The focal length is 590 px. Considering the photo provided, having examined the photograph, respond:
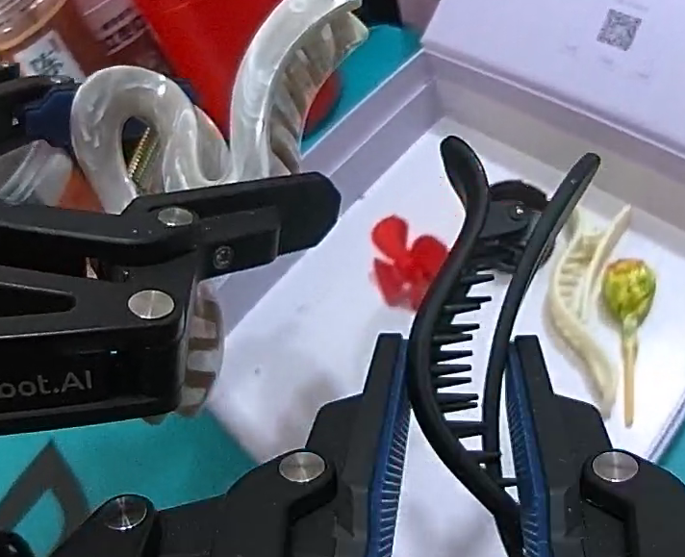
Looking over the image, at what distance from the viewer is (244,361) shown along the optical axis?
1.062 feet

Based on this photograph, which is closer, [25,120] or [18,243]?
[18,243]

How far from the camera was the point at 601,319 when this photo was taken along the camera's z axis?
0.266 m

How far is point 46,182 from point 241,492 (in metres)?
0.310

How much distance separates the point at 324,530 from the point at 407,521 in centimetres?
19.5

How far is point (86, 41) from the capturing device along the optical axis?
0.324m

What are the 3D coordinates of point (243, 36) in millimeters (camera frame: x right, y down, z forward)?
(-64, -143, 334)

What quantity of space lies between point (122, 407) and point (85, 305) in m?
0.017

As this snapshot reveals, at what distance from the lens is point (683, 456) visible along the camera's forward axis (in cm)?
22.3

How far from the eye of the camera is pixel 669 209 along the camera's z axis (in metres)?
0.266

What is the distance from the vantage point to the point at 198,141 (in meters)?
0.144

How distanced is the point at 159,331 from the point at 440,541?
205 millimetres

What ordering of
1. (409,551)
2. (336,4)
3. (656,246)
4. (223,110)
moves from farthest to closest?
(223,110), (656,246), (409,551), (336,4)

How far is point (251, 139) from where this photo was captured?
13.8 centimetres

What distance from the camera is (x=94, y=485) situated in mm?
317

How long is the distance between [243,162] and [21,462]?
0.321 m

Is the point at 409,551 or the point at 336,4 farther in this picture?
the point at 409,551

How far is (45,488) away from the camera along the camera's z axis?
1.069ft

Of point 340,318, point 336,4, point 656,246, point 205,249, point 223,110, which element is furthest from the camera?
point 223,110

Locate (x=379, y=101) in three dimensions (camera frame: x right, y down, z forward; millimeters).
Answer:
(20, -100, 326)

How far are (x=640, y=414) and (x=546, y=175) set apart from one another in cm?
14.6

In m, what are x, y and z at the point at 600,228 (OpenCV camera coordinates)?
(0.133, -0.024, 0.285)

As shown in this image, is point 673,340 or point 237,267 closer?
point 237,267
